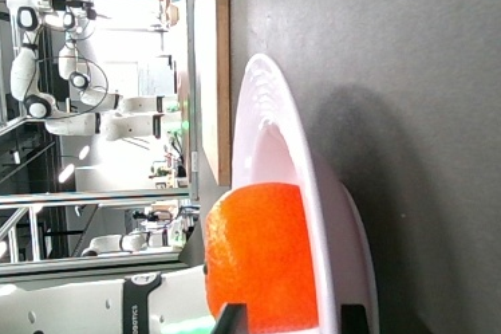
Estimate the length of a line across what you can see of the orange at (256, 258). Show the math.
Physical span ~ 6.0 cm
Endpoints: (249, 186), (265, 332)
Apparent span = sqrt((265 - 249)**2 + (332 - 186)**2) = 147 px
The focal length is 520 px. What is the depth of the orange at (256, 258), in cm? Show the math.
Depth = focal length * physical span / apparent span = 520 * 6.0 / 147 = 21.2 cm
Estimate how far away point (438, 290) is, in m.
0.150
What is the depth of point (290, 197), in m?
0.212
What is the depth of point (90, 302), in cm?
70.3
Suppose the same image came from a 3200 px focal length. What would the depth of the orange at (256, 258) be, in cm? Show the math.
Depth = focal length * physical span / apparent span = 3200 * 6.0 / 147 = 130.6 cm
